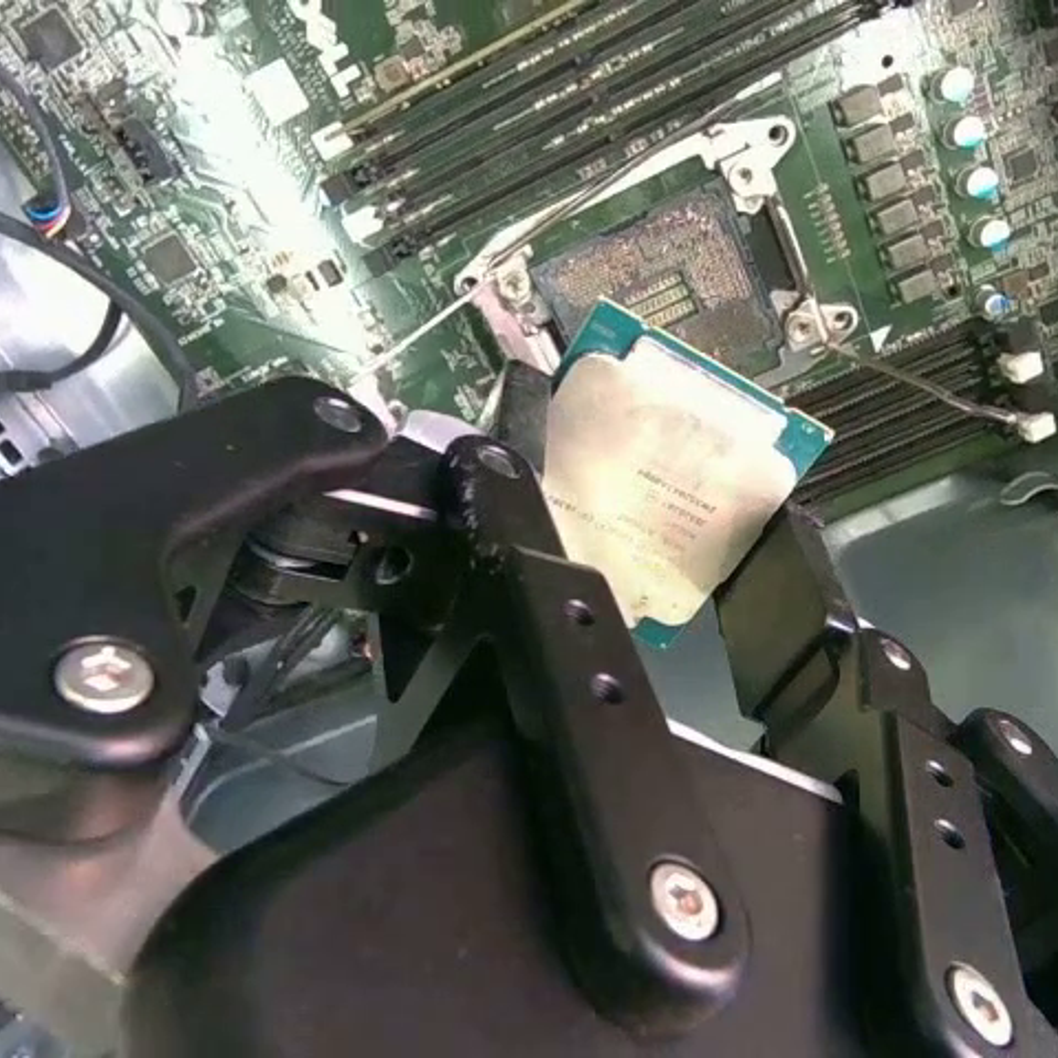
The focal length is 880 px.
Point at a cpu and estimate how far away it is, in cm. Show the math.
Pixel: (684, 452)
Endpoints: (553, 373), (750, 546)
Size in pixels = √((750 - 553)² + (546 - 373)²) = 262 px
Physical size ≈ 4.5 cm
Distance from the camera = focal length × physical size / size in pixels = 880 × 4.5 / 262 = 15.1 cm
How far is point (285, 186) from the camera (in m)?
0.241
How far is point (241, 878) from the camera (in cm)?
5.7
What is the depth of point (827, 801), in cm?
9.2
